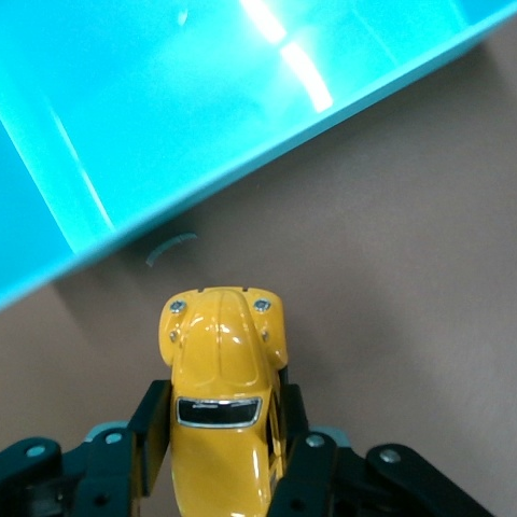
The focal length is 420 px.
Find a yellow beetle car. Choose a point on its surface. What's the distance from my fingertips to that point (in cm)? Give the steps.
Where the fingertips would meet: pixel (224, 420), depth ≈ 16.4 cm
Yellow beetle car: pixel (222, 338), depth ≈ 14.6 cm
Ahead = object depth − fingertip depth = 14.6 − 16.4 = -1.8 cm
Right of the fingertips ≈ 0.0 cm
Down from the fingertips ≈ -3.6 cm
Distance = √(ahead² + right² + down²) = √((-1.8)² + 0.0² + (-3.6)²) = 4.0 cm
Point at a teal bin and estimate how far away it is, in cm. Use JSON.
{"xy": [67, 124], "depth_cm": 30.3}
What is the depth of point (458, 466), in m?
0.298
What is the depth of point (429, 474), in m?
0.101
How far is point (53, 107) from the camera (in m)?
0.303
